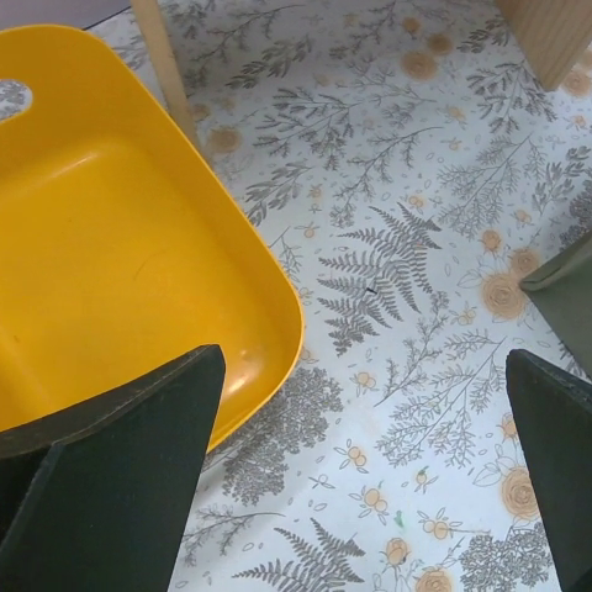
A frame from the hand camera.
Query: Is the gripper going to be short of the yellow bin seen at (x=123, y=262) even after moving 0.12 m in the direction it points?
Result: Yes.
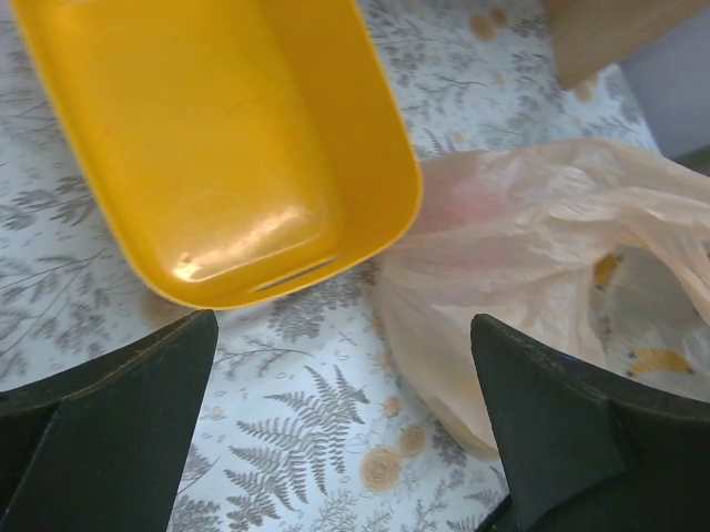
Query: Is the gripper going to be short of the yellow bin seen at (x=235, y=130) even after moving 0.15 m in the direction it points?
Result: Yes.
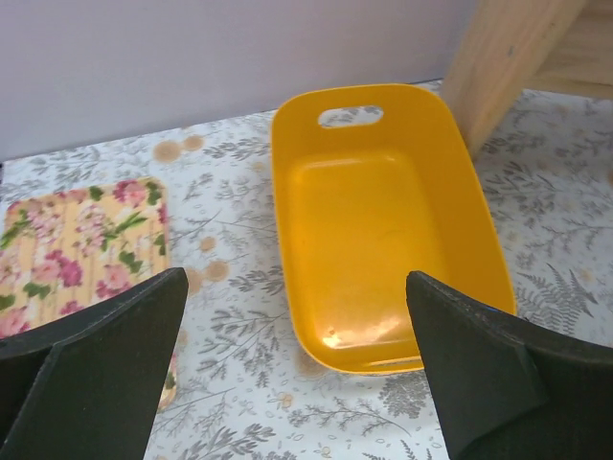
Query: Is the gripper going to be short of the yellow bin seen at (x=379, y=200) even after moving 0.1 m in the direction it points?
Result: Yes.
